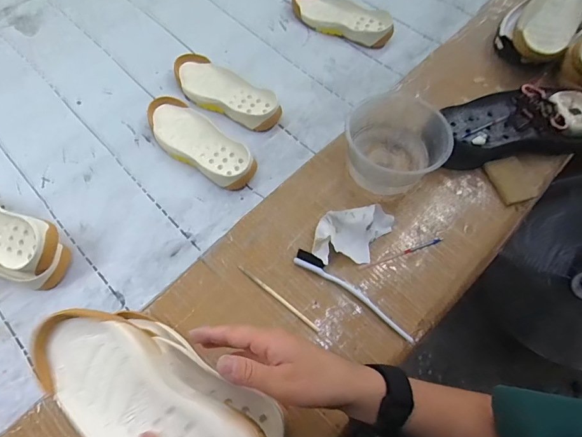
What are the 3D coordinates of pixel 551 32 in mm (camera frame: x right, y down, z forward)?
(435, -310, 710)

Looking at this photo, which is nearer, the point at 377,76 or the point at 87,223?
the point at 87,223

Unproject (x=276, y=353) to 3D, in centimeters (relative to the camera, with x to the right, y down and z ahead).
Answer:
(-1.2, 10.6, 28.8)

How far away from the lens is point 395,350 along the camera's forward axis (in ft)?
1.494

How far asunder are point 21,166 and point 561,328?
1.284 meters

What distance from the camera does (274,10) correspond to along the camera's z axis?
81.4 centimetres

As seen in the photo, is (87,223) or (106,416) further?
(87,223)

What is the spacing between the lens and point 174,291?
0.457 m

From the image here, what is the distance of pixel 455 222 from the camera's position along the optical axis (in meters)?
0.557

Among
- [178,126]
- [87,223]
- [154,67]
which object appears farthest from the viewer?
[154,67]

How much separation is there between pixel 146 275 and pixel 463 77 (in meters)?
0.623

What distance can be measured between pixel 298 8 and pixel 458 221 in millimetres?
533

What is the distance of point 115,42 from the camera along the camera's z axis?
0.724m

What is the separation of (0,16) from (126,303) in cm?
67.0

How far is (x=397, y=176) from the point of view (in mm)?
500

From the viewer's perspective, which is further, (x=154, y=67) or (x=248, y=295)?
(x=154, y=67)

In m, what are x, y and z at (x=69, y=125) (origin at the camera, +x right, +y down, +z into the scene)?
(-0.368, -0.153, 0.609)

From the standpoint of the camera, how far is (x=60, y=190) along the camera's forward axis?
0.551m

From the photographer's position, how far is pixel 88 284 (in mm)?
482

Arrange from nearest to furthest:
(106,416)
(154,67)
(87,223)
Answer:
(106,416) < (87,223) < (154,67)

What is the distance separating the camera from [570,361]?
3.504 feet

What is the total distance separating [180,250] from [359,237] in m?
0.245

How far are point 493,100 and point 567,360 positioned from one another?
83.5cm
